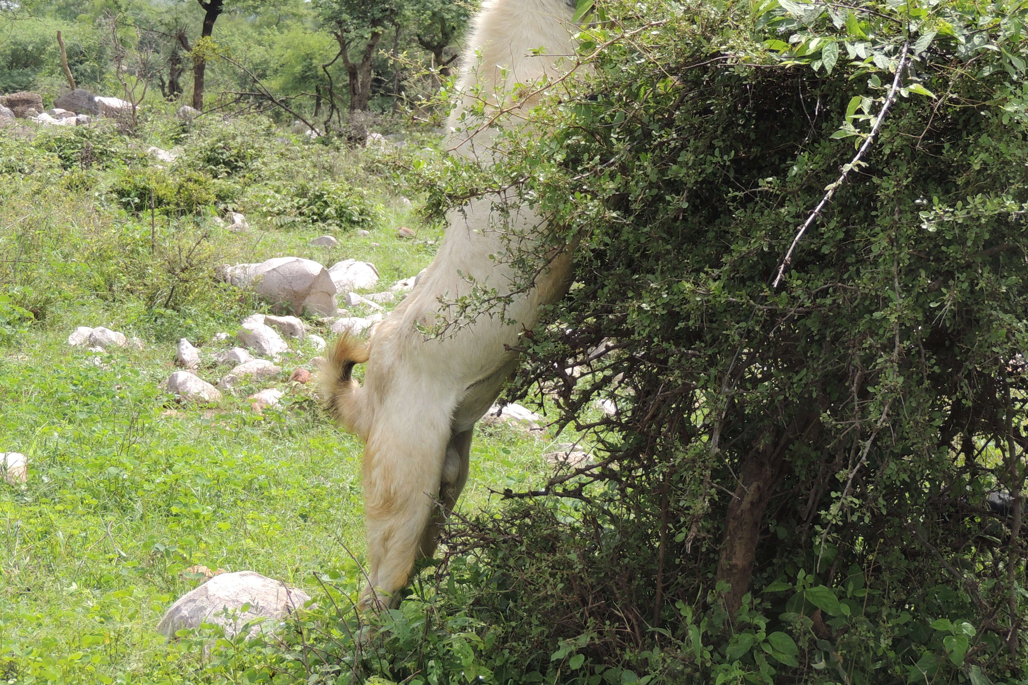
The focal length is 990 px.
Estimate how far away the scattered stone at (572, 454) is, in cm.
580.7
